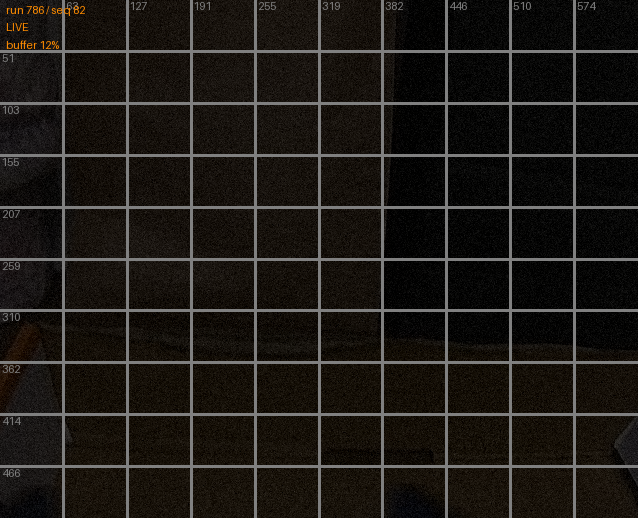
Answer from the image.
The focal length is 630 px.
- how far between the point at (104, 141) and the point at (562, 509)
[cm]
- The 3D distance between the point at (104, 141) and the point at (562, 509) comes to 33.6 cm.
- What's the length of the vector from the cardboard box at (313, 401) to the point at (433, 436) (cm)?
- The Euclidean distance from the cardboard box at (313, 401) to the point at (433, 436) measures 6.5 cm.
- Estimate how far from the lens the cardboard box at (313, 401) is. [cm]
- The cardboard box at (313, 401) sits 28.2 cm from the camera.
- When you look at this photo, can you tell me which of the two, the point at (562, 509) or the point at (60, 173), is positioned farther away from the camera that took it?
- Seen from the camera, of the point at (562, 509) and the point at (60, 173) the further one is the point at (60, 173).
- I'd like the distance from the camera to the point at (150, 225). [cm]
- The point at (150, 225) has a depth from the camera of 39.0 cm.
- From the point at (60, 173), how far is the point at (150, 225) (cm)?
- A string stretched from the point at (60, 173) to the point at (150, 225) would measure 8.3 cm.
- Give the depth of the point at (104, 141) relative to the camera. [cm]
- From the viewpoint of this photo, the point at (104, 141) is 37.5 cm away.
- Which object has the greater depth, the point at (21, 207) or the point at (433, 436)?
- Comparing the point at (21, 207) with the point at (433, 436), the object at greater depth is the point at (21, 207).
